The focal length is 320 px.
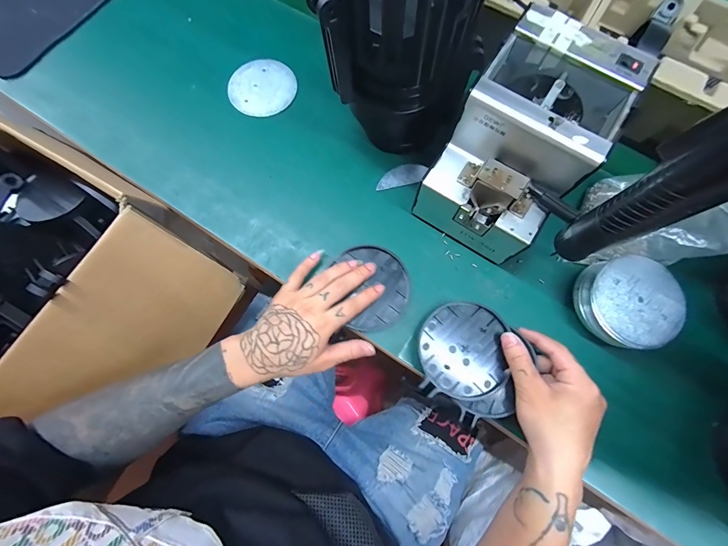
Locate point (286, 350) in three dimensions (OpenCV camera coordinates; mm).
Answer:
(-79, 80, 333)

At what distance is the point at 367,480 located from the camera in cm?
44.9

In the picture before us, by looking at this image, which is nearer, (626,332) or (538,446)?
(538,446)

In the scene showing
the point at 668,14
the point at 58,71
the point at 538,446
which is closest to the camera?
the point at 538,446

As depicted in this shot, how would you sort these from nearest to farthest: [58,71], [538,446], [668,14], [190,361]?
[538,446] → [190,361] → [668,14] → [58,71]

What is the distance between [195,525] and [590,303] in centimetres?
42.7

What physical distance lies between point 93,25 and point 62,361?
0.479 meters

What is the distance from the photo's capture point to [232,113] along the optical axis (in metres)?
0.451

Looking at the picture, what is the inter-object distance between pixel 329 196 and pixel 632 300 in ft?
1.173

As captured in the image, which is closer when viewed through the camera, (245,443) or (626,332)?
(626,332)

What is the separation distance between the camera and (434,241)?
0.400 m

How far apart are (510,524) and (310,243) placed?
13.67 inches

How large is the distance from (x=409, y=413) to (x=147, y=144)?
0.560m

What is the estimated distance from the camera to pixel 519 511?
290 millimetres

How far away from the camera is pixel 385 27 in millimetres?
245

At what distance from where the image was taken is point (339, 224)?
1.328 feet

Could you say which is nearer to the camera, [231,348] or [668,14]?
[231,348]

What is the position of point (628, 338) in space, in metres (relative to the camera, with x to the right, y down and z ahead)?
(0.271, 0.067, 0.332)

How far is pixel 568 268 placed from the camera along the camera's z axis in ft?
1.288

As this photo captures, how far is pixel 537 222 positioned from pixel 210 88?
0.467 metres

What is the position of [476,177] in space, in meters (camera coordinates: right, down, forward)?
(0.107, -0.091, 0.310)

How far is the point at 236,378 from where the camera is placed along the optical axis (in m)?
0.325

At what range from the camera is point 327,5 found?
0.792 feet
